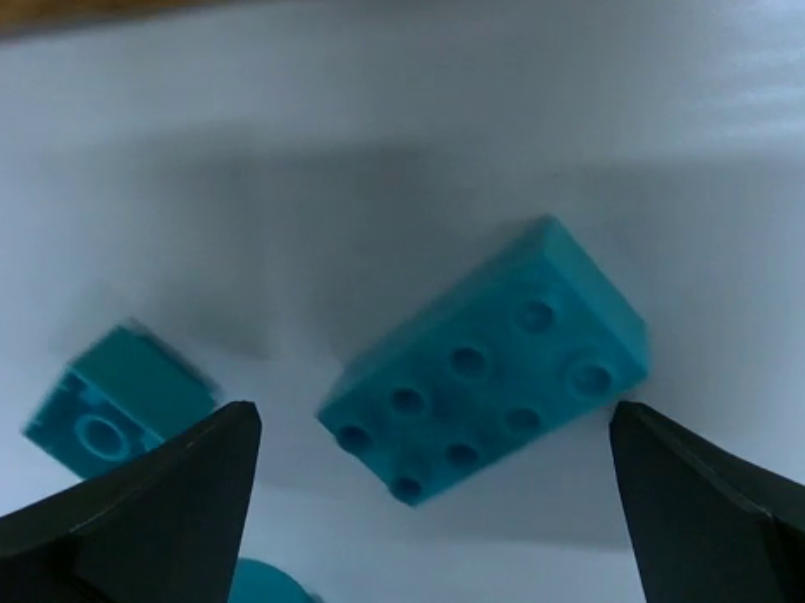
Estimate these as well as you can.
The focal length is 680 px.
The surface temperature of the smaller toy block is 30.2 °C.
By how much, and which way, is the teal brick at (486, 359) off to the side of the gripper (inches)?
right by 0.4
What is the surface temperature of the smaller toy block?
30.2 °C
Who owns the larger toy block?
I can't tell from the photo who owns the larger toy block.
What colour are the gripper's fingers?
The gripper's fingers are black.
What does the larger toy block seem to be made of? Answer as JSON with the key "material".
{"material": "plastic"}
